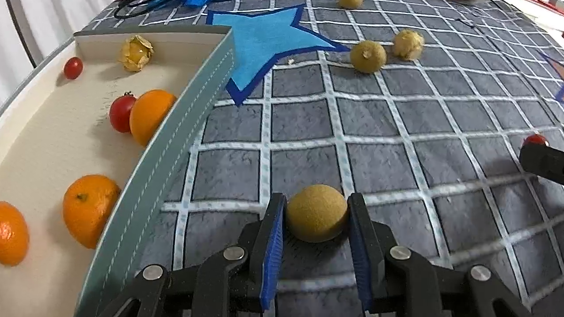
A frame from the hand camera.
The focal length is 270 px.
- Does the width of the longan exceed 0.01m?
- Yes
- Can you tell how far the longan is from the camera?
- Roughly 0.105m
